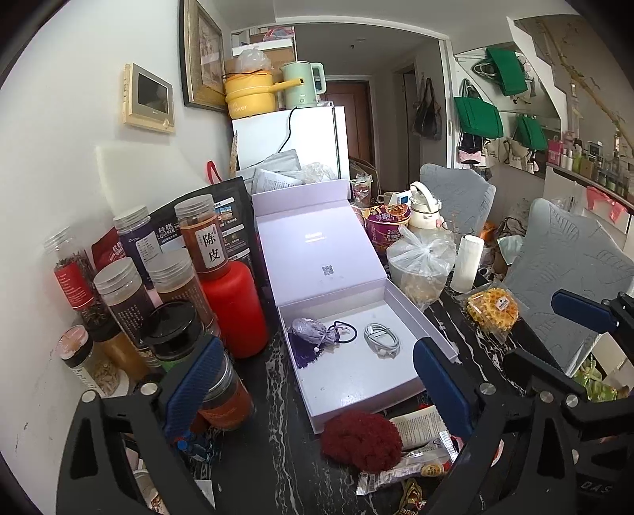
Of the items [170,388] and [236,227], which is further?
[236,227]

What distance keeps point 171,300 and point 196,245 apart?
9.2 centimetres

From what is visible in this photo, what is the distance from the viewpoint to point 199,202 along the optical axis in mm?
292

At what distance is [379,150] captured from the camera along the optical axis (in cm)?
344.3

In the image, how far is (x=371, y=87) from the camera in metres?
2.94

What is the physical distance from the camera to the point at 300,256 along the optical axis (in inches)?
19.03

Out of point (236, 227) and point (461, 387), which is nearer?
point (461, 387)

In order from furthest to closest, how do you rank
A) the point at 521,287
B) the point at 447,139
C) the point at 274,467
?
the point at 447,139
the point at 521,287
the point at 274,467

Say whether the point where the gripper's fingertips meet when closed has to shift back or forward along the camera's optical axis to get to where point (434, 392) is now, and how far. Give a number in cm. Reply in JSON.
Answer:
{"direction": "back", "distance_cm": 4.6}

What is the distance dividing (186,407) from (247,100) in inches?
43.64

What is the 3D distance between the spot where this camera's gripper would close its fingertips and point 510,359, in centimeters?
10.7

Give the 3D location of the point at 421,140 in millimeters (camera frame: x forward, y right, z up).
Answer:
(2187, 1136, 1381)

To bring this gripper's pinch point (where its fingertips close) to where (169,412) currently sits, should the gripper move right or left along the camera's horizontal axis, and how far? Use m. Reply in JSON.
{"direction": "left", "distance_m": 0.048}

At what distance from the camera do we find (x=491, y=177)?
1.75 metres

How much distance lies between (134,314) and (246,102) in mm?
984

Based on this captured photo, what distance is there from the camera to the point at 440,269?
42.1 centimetres

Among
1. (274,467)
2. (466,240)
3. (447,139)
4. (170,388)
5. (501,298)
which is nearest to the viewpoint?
(170,388)

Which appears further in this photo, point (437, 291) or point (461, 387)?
point (437, 291)

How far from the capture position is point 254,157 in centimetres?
99.9

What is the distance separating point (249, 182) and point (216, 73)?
66.1 cm

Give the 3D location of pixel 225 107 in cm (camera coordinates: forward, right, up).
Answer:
(92.4, -43.1, 76.8)

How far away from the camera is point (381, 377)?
1.122 ft

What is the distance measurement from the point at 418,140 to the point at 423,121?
728 millimetres

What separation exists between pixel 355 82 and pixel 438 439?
4273mm

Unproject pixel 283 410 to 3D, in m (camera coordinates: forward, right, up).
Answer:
(0.313, -0.047, -0.209)

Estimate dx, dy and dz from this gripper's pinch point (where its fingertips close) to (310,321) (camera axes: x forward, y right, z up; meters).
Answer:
(0.276, -0.009, -0.055)

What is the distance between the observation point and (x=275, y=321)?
47.9 cm
